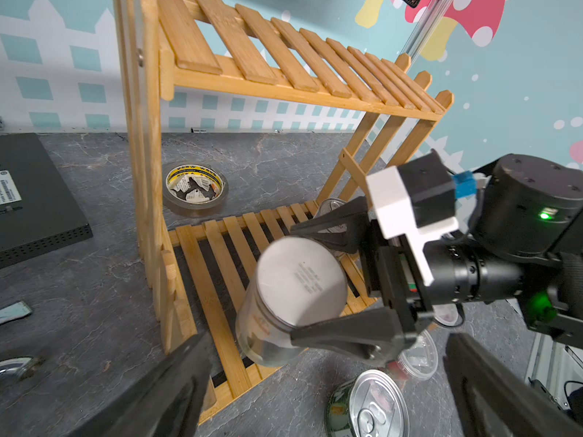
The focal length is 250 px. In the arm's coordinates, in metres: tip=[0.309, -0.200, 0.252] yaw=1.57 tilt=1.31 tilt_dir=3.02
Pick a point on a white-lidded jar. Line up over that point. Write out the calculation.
White-lidded jar: at (296, 291)
Going straight down, the gripper lands at: (228, 434)
Error right in the image ≈ 0.007 m
Error up in the image ≈ 0.061 m
Image right, in the arm's axes = (cos(yaw), sin(yaw)) = (cos(1.57), sin(1.57)) = (0.001, 1.000)
Image up, in the arm's axes = (-sin(yaw), cos(yaw)) = (-1.000, 0.001)
Move = error right · image right + error up · image up = 0.007 · (0.001, 1.000) + 0.061 · (-1.000, 0.001) = (-0.061, 0.007) m
Goal = tip + move = (0.309, -0.200) + (-0.061, 0.007) = (0.248, -0.193) m
Distance to move = √((-0.061)² + 0.007²) = 0.061 m
Lined up before moving (within 0.02 m)? 0.061 ≥ 0.02, so no
